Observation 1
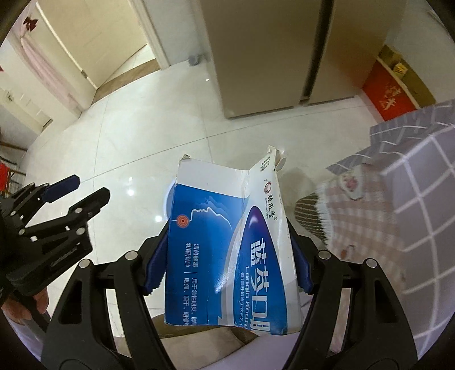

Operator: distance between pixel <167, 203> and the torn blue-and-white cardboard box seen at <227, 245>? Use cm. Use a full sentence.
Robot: The segment joining pixel <167, 203> and the torn blue-and-white cardboard box seen at <227, 245> has a length of 44.8 cm.
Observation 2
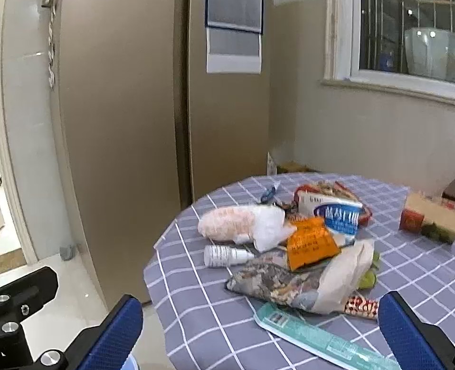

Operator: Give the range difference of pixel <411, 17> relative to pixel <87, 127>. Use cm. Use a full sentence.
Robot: Along the viewing axis, pixel <411, 17> lies beyond pixel <87, 127> by 23.6 cm.
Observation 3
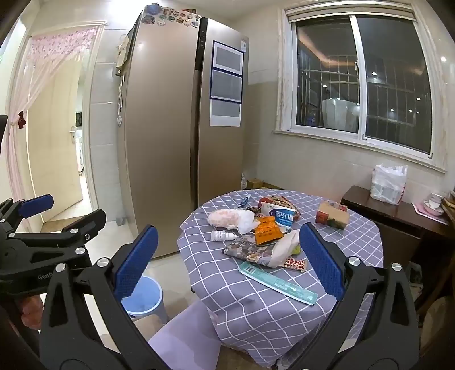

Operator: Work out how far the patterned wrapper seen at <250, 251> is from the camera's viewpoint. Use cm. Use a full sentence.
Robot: The distance between the lens and the patterned wrapper seen at <250, 251> is 31.7 cm.
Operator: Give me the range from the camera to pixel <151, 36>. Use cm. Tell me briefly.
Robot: From the lens, pixel <151, 36> is about 70.3 cm away.
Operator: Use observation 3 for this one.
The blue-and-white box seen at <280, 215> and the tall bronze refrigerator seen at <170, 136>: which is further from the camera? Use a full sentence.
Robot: From the camera's viewpoint, the farther of the blue-and-white box seen at <280, 215> and the tall bronze refrigerator seen at <170, 136> is the tall bronze refrigerator.
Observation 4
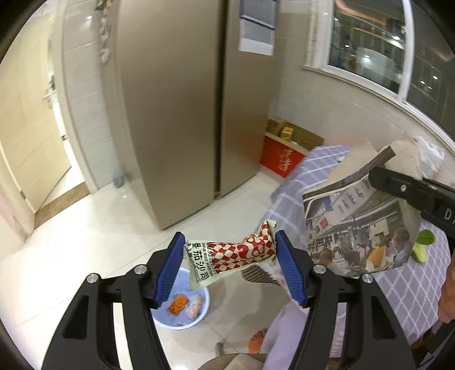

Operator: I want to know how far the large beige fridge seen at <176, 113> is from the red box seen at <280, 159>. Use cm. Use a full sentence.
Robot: The distance separating the large beige fridge seen at <176, 113> and the red box seen at <280, 159> is roughly 96.1 cm.
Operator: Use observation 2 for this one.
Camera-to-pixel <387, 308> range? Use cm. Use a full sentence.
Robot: Seen from the camera, pixel <387, 308> lies at a depth of 9.1 cm.
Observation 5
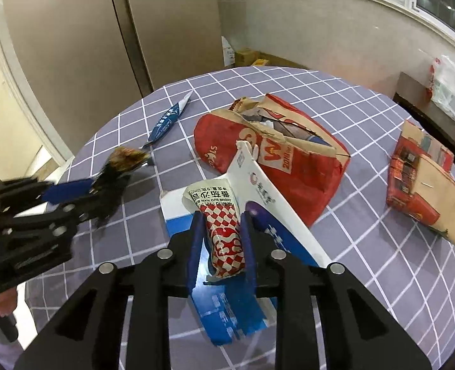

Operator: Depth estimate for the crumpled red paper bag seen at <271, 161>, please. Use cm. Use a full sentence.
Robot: The crumpled red paper bag seen at <271, 161> is at a depth of 13.3 cm.
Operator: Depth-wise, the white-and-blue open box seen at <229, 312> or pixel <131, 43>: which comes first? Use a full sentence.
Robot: Weighing the white-and-blue open box seen at <229, 312> against pixel <131, 43> for camera distance, the nearer is the white-and-blue open box seen at <229, 312>.
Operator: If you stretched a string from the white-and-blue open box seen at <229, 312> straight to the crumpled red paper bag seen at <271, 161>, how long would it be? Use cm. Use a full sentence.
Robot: The Euclidean distance from the white-and-blue open box seen at <229, 312> to the crumpled red paper bag seen at <271, 161> measures 10.1 cm.
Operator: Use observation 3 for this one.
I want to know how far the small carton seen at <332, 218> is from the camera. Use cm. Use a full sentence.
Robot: Looking through the camera, the small carton seen at <332, 218> is about 40.9 cm away.
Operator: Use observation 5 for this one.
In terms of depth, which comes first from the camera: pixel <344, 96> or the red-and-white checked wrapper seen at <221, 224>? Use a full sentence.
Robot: In the depth comparison of pixel <344, 96> and the red-and-white checked wrapper seen at <221, 224>, the closer one is the red-and-white checked wrapper seen at <221, 224>.
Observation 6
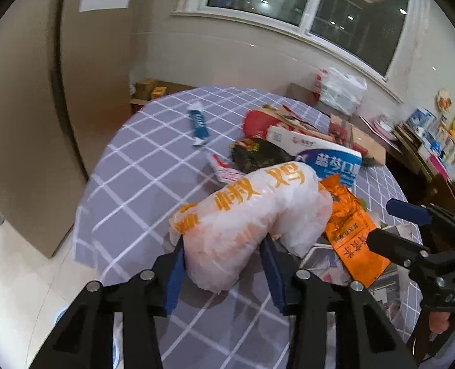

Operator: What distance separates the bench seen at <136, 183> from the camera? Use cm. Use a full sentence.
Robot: Looking through the camera, the bench seen at <136, 183> is about 15.6 cm away.
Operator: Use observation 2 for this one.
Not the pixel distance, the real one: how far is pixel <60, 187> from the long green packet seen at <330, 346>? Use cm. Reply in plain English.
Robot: Straight-line distance, pixel <60, 187> to the long green packet seen at <330, 346>: 167.7 cm.
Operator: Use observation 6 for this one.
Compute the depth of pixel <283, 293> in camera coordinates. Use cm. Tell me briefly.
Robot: The z-distance from the camera to pixel <283, 293> is 6.7 cm.
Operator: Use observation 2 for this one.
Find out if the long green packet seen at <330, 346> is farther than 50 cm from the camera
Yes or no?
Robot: No
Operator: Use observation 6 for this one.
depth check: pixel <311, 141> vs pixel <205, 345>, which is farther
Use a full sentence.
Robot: Of pixel <311, 141> and pixel <205, 345>, the one with the larger depth is pixel <311, 141>.
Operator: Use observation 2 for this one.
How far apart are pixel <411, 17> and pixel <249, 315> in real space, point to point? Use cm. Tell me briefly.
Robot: The Euclidean distance from pixel <411, 17> to pixel <249, 315> measures 159.7 cm.
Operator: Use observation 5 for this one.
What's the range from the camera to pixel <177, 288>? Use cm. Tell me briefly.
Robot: Pixel <177, 288> is at a depth of 6.7 cm.
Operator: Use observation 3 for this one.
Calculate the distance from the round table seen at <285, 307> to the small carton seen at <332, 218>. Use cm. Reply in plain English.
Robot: Straight-line distance, the round table seen at <285, 307> to the small carton seen at <332, 218>: 29.6 cm.
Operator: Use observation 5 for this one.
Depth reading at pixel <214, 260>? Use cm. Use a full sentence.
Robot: From where the picture was taken, pixel <214, 260> is about 10.6 cm away.
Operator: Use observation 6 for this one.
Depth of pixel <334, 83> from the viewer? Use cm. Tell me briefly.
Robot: Measured from the camera, pixel <334, 83> is 73.7 cm away.
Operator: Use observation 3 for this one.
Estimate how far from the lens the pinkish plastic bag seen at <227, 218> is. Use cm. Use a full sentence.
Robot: The distance from the camera to the pinkish plastic bag seen at <227, 218> comes out to 40.6 cm.
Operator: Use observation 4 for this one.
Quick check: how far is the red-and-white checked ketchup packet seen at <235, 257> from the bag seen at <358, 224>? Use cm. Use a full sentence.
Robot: The vector from the red-and-white checked ketchup packet seen at <235, 257> to the bag seen at <358, 224> has a length of 11.0 cm.
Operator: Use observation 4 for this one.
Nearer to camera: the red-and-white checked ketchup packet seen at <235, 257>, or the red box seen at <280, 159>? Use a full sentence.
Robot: Of the red-and-white checked ketchup packet seen at <235, 257> and the red box seen at <280, 159>, the camera is closer to the red-and-white checked ketchup packet.
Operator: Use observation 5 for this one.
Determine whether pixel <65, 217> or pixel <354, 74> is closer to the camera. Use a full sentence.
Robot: Of pixel <65, 217> and pixel <354, 74>, the shallower in depth is pixel <65, 217>.
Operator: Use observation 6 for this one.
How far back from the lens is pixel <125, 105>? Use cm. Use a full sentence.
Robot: Relative to the camera, pixel <125, 105> sits at a depth of 87.8 cm.
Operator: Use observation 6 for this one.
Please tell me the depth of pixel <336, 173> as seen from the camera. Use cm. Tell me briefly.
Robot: Pixel <336, 173> appears at a camera distance of 19.1 cm.
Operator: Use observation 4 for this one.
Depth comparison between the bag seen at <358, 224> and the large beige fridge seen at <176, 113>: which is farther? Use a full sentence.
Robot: Of the bag seen at <358, 224> and the large beige fridge seen at <176, 113>, the one with the larger depth is the large beige fridge.
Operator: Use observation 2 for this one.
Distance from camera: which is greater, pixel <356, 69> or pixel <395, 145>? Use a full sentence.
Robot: Between pixel <356, 69> and pixel <395, 145>, the one lying at greater depth is pixel <356, 69>.
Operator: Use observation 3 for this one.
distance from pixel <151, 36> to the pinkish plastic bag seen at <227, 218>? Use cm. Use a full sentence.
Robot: A string stretched from pixel <151, 36> to the pinkish plastic bag seen at <227, 218> would measure 105.0 cm.
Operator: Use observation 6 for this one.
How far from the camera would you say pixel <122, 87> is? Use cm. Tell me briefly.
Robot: The distance between the lens and pixel <122, 87> is 78.5 cm.
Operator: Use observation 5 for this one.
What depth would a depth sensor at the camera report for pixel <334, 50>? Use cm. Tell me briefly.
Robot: Pixel <334, 50> lies at roughly 72.2 cm from the camera.
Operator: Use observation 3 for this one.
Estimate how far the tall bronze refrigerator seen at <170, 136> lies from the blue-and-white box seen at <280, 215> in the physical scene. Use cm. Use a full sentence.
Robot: The distance from the blue-and-white box seen at <280, 215> to the tall bronze refrigerator seen at <170, 136> is 80.0 cm.
